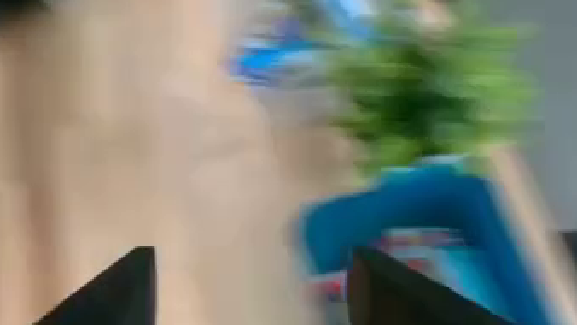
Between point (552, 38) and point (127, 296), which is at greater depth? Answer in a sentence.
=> Between point (552, 38) and point (127, 296), the more distant from the lens is point (552, 38).
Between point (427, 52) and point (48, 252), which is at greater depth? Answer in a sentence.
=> Between point (427, 52) and point (48, 252), the more distant from the lens is point (48, 252).
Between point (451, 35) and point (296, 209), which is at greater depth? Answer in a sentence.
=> Between point (451, 35) and point (296, 209), the more distant from the lens is point (296, 209).
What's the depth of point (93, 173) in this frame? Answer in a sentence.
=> Relative to the camera, point (93, 173) sits at a depth of 471mm.
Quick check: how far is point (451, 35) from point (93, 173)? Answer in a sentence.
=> The distance of point (451, 35) from point (93, 173) is about 308mm.
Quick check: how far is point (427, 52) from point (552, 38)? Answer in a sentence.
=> Measured point to point, point (427, 52) and point (552, 38) are 1294mm apart.
